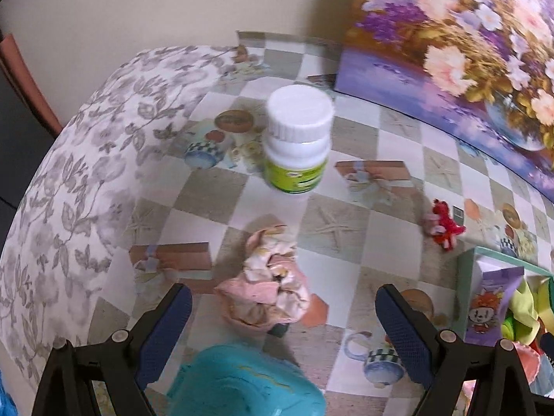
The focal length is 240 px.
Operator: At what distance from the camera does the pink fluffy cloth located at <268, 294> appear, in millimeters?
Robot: 177 mm
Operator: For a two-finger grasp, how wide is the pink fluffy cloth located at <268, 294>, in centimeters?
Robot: 7.1 cm
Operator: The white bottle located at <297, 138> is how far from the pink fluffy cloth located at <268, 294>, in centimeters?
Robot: 11.7 cm
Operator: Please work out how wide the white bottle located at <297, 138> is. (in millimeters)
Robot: 53 mm
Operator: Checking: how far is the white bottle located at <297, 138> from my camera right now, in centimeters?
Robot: 16.0 cm
